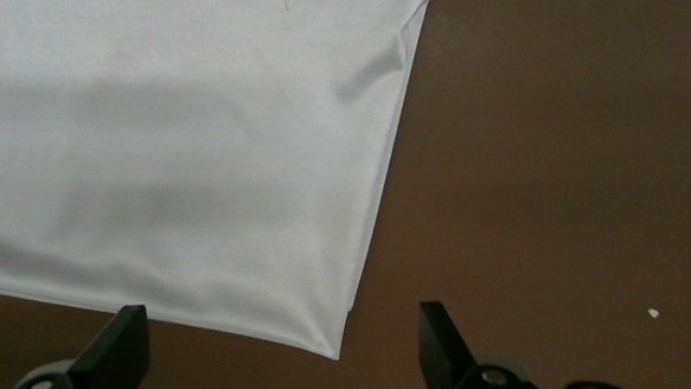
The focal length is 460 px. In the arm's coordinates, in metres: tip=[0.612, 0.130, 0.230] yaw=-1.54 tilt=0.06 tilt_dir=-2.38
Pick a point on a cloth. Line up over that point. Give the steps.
Cloth: pixel (157, 139)
Where the gripper would land: (289, 168)
Error right in the image: about -0.110 m
Error up in the image: about 0.026 m
Image right, in the arm's axes = (cos(yaw), sin(yaw)) = (cos(-1.54), sin(-1.54)) = (0.031, -1.000)
Image up, in the arm's axes = (-sin(yaw), cos(yaw)) = (1.000, 0.031)
Move = error right * image right + error up * image up = -0.110 * (0.031, -1.000) + 0.026 * (1.000, 0.031) = (0.023, 0.111) m
Goal = tip + move = (0.612, 0.130) + (0.023, 0.111) = (0.635, 0.241) m
Distance to move = sqrt(0.023^2 + 0.111^2) = 0.113 m
Lined up before the move (within 0.02 m)? 0.113 >= 0.02, so no
